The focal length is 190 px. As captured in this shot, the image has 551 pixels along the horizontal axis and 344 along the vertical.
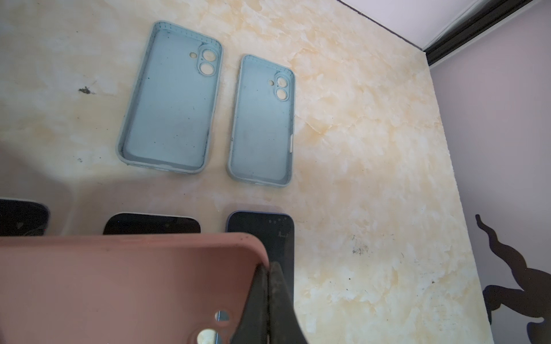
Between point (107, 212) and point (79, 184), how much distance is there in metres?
0.029

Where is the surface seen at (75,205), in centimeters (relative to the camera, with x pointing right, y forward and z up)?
(-14.8, 14.9, -3.0)

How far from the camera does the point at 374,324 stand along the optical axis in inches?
8.81

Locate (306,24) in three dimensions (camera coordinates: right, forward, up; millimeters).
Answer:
(63, 311, 210)

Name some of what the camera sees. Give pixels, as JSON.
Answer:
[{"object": "pink phone case", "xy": [119, 283]}]

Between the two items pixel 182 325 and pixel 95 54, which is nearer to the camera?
pixel 182 325

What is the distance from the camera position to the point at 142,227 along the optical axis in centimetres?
15.3

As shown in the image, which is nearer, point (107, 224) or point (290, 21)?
point (107, 224)

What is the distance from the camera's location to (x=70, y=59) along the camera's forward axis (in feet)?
0.563

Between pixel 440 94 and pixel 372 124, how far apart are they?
12.93 inches

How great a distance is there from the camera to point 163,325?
0.329 feet

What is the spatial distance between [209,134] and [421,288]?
13.32 inches

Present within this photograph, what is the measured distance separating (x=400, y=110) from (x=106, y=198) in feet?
1.453

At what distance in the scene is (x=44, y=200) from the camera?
143 mm

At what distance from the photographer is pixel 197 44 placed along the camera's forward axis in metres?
0.222

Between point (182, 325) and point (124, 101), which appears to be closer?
point (182, 325)

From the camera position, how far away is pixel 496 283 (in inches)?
13.92

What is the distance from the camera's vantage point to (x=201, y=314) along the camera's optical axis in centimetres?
9.9
